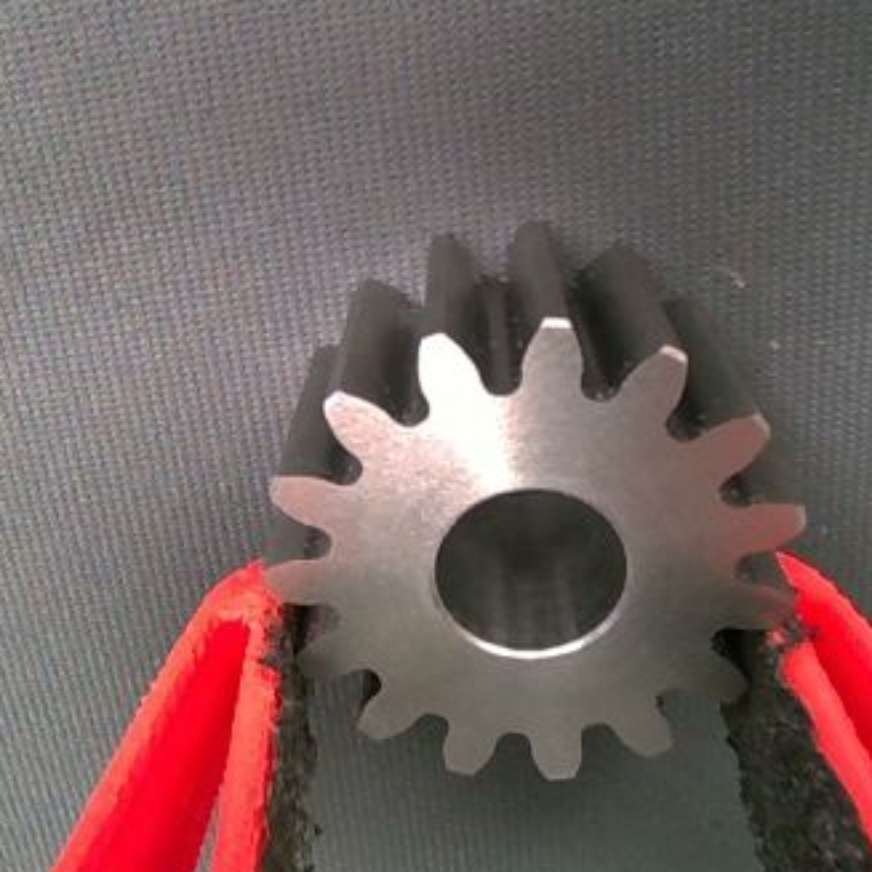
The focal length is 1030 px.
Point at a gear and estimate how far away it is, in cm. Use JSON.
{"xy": [508, 460], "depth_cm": 7.6}
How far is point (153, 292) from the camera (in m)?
0.095
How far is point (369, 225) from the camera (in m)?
0.092
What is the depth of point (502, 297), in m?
0.088
